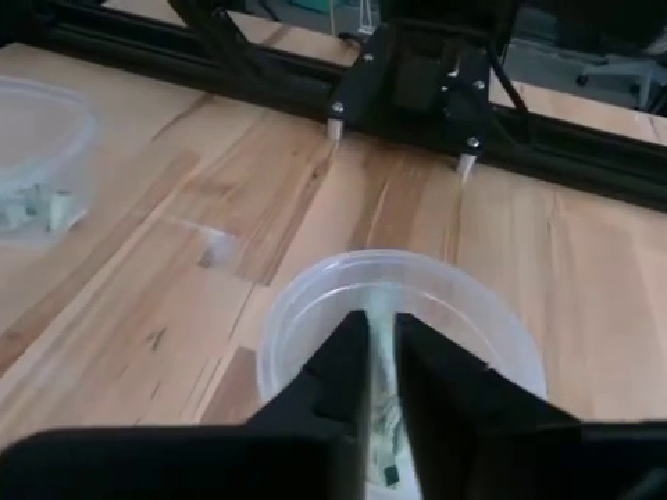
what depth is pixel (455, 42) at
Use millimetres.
About 320 millimetres from the camera.
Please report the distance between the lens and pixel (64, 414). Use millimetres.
182 millimetres or so.
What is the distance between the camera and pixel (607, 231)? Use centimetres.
30.6 centimetres or so.
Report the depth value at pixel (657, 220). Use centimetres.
Its depth is about 32.2 centimetres.
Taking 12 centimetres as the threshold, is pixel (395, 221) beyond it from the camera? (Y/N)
Y.
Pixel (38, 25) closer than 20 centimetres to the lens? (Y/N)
N.
